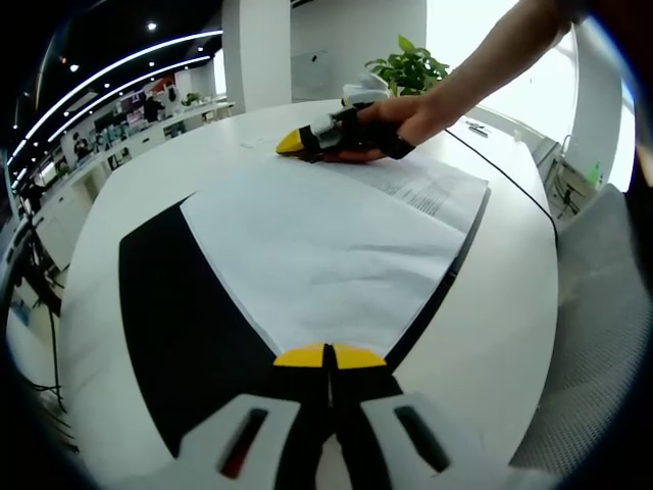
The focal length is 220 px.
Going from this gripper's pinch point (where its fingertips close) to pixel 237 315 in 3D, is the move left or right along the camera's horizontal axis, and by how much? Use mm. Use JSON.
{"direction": "left", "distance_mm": 67}

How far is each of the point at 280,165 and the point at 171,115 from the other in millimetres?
3138

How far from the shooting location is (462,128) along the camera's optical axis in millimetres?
731

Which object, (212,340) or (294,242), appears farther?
(294,242)

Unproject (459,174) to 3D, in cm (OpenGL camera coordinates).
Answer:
(21.3, 11.6, -28.8)

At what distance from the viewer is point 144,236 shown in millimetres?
199

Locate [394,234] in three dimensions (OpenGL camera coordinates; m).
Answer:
(0.059, 0.010, -0.188)

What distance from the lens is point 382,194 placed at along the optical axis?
23.4 centimetres

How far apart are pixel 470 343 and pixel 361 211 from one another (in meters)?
0.156

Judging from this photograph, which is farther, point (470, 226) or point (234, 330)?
point (470, 226)

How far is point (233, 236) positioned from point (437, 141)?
535mm

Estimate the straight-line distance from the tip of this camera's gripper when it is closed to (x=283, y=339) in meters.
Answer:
0.033

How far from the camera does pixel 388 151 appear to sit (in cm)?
26.2

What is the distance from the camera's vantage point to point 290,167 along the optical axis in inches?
11.42

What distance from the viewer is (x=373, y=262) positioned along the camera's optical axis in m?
0.165

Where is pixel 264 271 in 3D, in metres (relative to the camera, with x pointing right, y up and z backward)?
(-0.050, -0.020, -0.162)

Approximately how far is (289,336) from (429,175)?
0.278 meters

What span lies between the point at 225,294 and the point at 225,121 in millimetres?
864

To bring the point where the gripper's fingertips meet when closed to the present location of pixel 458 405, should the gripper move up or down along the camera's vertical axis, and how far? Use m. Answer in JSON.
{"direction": "down", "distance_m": 0.040}

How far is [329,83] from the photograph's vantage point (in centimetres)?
250.4

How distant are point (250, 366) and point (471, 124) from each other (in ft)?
4.837

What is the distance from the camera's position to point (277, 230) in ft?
0.644

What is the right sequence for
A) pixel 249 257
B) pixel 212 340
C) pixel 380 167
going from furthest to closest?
pixel 380 167 > pixel 249 257 > pixel 212 340

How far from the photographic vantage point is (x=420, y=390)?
97 millimetres

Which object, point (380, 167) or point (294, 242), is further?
point (380, 167)

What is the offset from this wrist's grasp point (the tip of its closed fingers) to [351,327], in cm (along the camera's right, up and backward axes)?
(1.1, 0.7, -1.3)

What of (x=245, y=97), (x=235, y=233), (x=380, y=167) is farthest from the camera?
(x=245, y=97)
